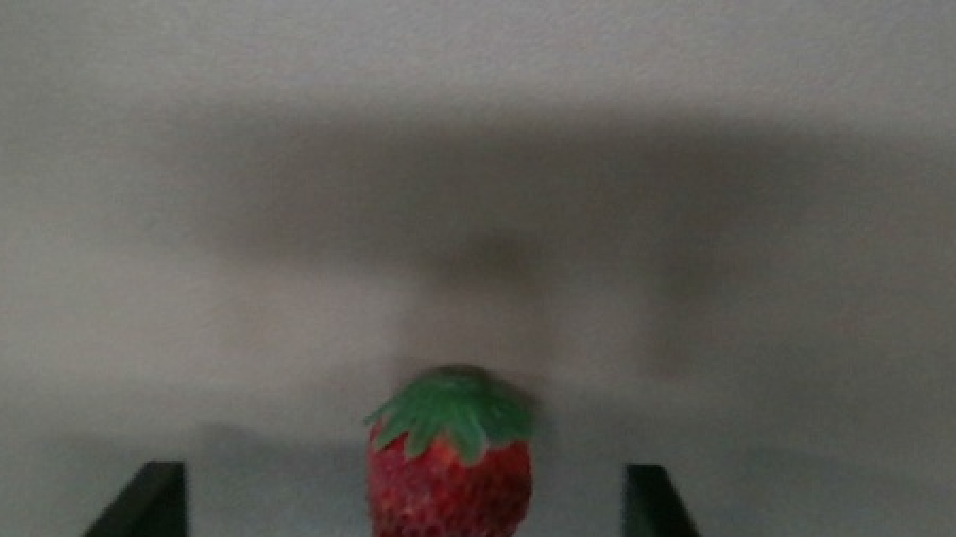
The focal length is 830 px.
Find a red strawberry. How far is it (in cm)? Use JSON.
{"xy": [447, 455], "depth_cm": 14.2}
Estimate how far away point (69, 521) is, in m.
0.174
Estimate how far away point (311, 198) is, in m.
0.155
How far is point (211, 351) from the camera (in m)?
0.163
